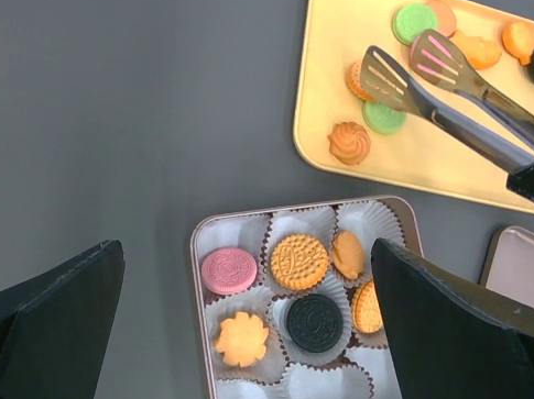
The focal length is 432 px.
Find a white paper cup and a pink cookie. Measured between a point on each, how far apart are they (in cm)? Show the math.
White paper cup: pixel (326, 398), depth ≈ 33.9 cm
Pink cookie: pixel (229, 270), depth ≈ 33.8 cm
Gap in the image plane ≈ 12.7 cm
Depth gap = 33.9 - 33.8 = 0.1 cm
Distance = √(gap in the image plane² + depth gap²) = √(12.7² + 0.1²) = 12.7 cm
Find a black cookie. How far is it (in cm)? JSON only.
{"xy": [314, 322], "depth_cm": 34.9}
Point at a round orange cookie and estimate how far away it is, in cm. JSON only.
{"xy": [299, 261], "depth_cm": 35.0}
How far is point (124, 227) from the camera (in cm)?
35.0
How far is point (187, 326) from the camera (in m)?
0.348
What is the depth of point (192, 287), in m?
0.354
